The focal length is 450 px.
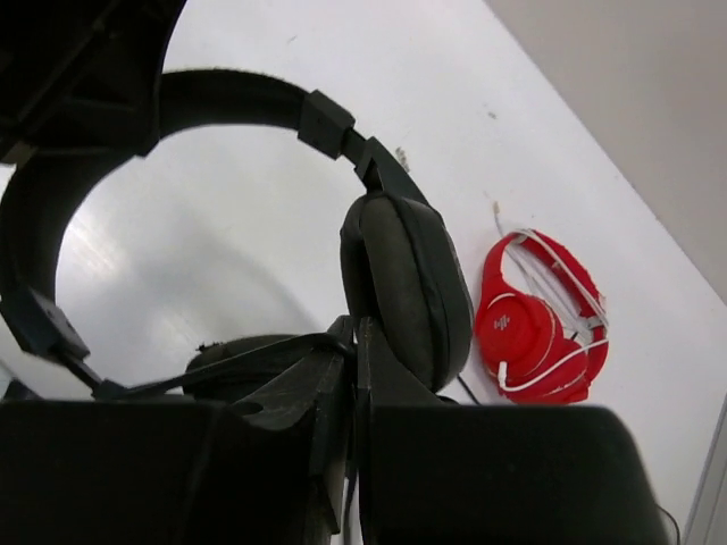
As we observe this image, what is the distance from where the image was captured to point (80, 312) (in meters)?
0.33

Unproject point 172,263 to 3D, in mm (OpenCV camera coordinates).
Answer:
(-165, -4, 364)

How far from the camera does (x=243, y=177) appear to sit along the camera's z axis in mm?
410

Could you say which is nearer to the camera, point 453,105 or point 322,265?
point 322,265

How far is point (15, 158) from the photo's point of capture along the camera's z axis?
130 millimetres

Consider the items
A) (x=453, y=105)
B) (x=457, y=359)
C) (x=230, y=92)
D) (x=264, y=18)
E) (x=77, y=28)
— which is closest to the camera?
(x=77, y=28)

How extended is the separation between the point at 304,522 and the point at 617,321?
0.61 m

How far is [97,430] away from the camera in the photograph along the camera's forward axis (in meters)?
0.03

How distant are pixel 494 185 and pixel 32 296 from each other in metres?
0.48

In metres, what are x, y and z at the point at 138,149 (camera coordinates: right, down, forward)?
(-0.108, -0.055, 0.203)

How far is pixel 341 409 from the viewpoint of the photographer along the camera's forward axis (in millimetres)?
75

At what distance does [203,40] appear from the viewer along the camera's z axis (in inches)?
16.88

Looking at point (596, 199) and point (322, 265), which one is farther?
point (596, 199)

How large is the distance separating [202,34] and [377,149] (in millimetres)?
331

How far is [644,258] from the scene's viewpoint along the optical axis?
637 millimetres

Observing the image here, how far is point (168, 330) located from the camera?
350 millimetres

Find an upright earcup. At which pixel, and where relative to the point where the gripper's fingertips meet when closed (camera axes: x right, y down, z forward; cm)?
(409,285), offset (1.9, -1.3, 0.9)

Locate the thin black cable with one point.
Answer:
(467, 390)

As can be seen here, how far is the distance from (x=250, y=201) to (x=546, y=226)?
0.37 m
